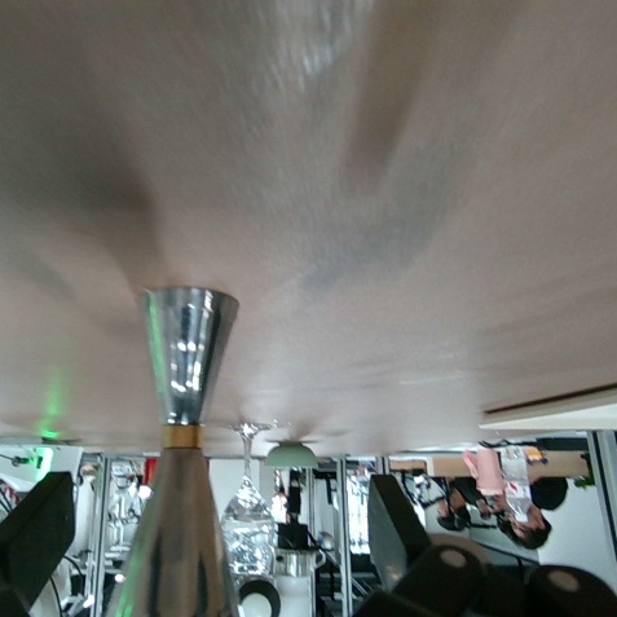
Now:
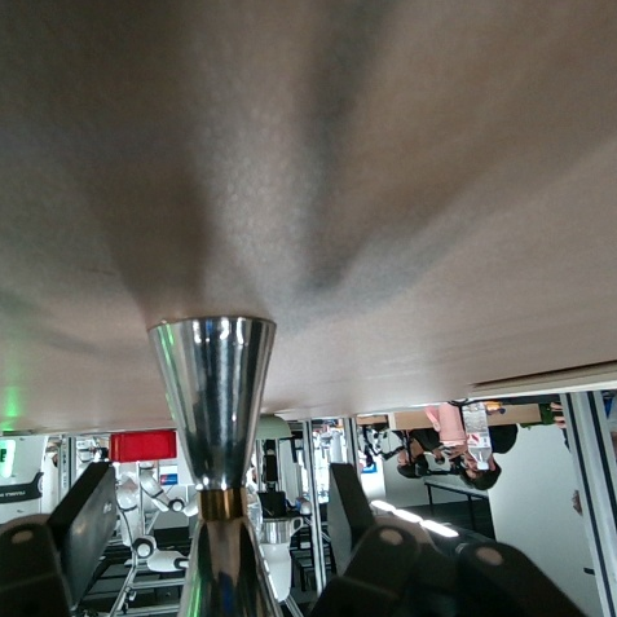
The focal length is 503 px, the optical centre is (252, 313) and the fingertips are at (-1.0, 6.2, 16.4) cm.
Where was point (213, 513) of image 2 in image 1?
[171, 443]
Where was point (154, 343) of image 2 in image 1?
[141, 310]
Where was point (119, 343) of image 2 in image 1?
[118, 313]
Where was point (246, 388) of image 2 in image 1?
[208, 349]
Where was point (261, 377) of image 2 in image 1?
[223, 344]
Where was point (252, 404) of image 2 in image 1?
[213, 364]
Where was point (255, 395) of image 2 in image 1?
[217, 358]
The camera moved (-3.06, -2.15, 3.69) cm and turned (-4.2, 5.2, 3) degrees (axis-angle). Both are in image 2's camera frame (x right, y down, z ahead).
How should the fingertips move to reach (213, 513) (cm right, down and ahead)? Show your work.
Match in image 1: (171, 443)
Lens distortion: small
With the camera's turn undone = (171, 443) rotated by (4.2, -5.2, -3) degrees = (131, 412)
Disparity in y = 412 - 513 = -101 px
Pixels from centre = 412 - 313 = 99 px
Depth = (focal length × move down - pixels from centre × move ahead) / disparity = (503 × (-2.15) - 99 × 3.69) / (-101) = (-1081.45 - 365.31) / (-101) = -1446.76 / (-101) = 14.3 cm
Right of the camera = (x - centre x) × depth / focal length = (213 - 252) × 14.3 / 503 = -1.1 cm
Down from the camera = (y - centre y) × depth / focal length = (513 - 313) × 14.3 / 503 = 5.7 cm
Offset = (right, down, depth) - fingertips = (-1.1, 5.7, 14.3) - (-1.0, 6.2, 16.4) = (-0.1, -0.5, -2.1) cm
Would closing now pinch that exact spot? yes
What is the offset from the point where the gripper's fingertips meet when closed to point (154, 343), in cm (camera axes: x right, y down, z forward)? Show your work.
Match in image 1: (141, 310)
Lens distortion: small
With the camera's turn undone = (141, 310) rotated by (4.2, -5.2, -3) degrees = (91, 280)
Disparity in x = 91 - 154 = -63 px
Pixels from centre = 91 - 252 = -161 px
Depth = (focal length × move right - pixels from centre × move ahead) / disparity = (503 × (-3.06) - (-161) × 3.69) / (-63) = (-1539.18 - (-594.09)) / (-63) = -945.09 / (-63) = 15.0 cm
Right of the camera = (x - centre x) × depth / focal length = (154 - 252) × 15.0 / 503 = -2.9 cm
Down from the camera = (y - centre y) × depth / focal length = (343 - 313) × 15.0 / 503 = 0.9 cm
Offset = (right, down, depth) - fingertips = (-2.9, 0.9, 15.0) - (-1.0, 6.2, 16.4) = (-1.9, -5.3, -1.4) cm
Would closing now pinch that exact spot? no
